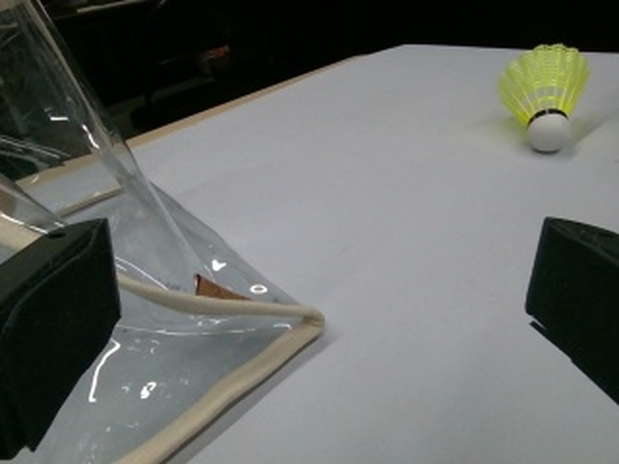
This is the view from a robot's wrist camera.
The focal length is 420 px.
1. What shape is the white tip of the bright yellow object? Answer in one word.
Round
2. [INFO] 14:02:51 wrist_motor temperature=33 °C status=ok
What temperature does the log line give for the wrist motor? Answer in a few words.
33 °C
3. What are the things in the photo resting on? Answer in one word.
Table
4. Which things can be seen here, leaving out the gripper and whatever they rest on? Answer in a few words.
A yellow shuttlecock and a clear plastic bag with beige trim
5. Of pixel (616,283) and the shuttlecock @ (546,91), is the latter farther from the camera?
yes
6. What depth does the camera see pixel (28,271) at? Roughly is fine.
3 inches
